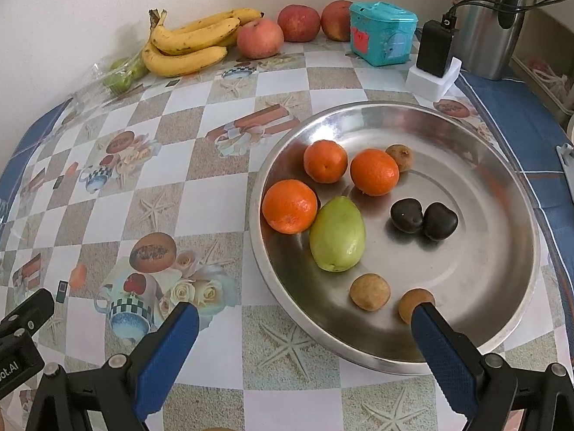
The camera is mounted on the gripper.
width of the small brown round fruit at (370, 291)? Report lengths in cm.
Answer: 2.5 cm
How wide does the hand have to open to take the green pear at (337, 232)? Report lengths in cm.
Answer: 3.8 cm
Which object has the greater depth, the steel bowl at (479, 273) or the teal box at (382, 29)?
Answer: The teal box
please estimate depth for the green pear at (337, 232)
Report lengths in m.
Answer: 0.171 m
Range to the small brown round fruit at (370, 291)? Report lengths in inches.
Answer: 6.5 in
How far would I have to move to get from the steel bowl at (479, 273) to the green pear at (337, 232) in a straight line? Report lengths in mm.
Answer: 127 mm
